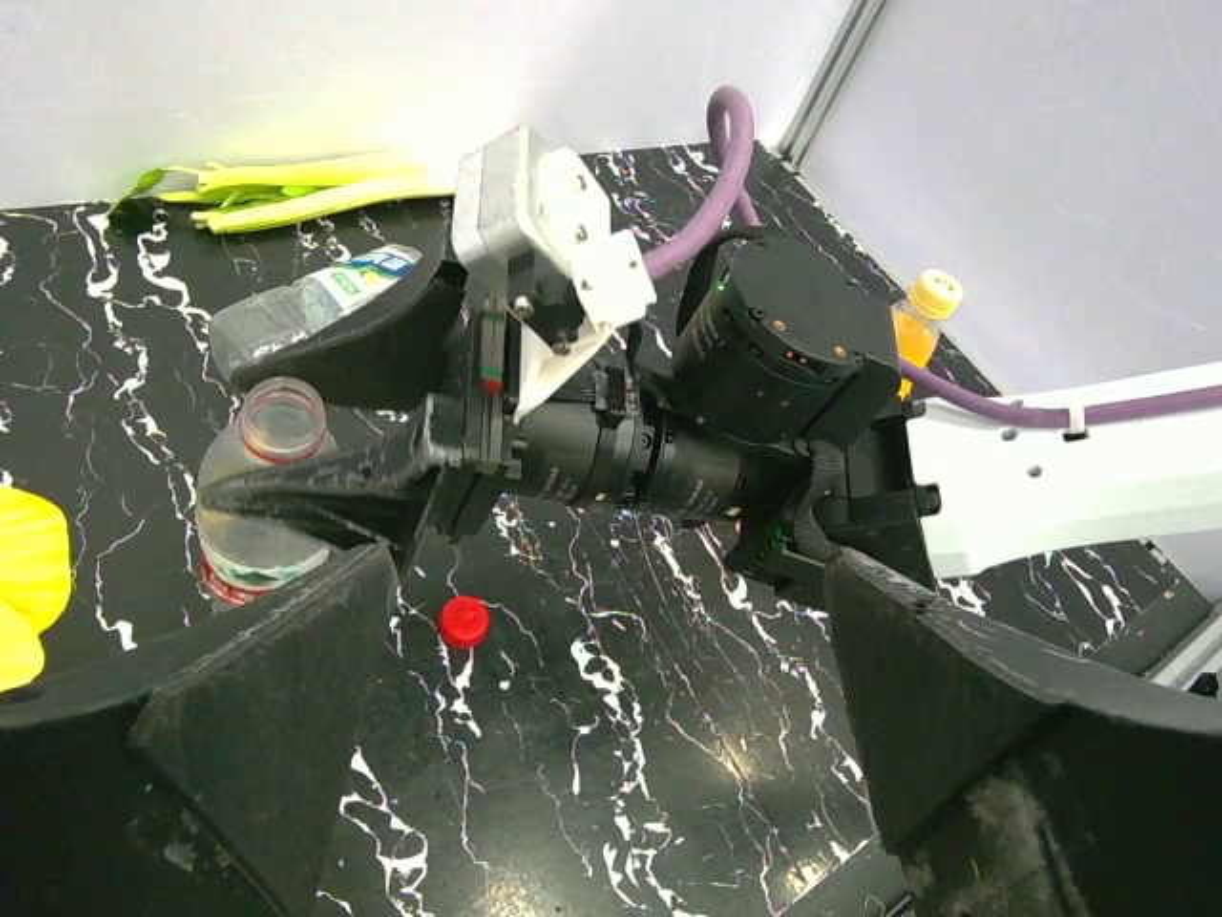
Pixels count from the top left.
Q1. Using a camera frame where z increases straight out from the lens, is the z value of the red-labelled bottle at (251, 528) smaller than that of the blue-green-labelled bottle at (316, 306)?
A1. Yes

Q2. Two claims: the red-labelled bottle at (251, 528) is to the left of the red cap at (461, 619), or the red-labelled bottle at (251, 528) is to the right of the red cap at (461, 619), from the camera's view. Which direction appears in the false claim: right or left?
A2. Right

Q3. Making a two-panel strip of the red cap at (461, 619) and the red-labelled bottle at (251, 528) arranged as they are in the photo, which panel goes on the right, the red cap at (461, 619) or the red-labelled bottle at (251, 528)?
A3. The red cap

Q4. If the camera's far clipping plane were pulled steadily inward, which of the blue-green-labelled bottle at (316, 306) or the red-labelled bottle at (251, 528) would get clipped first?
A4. The blue-green-labelled bottle

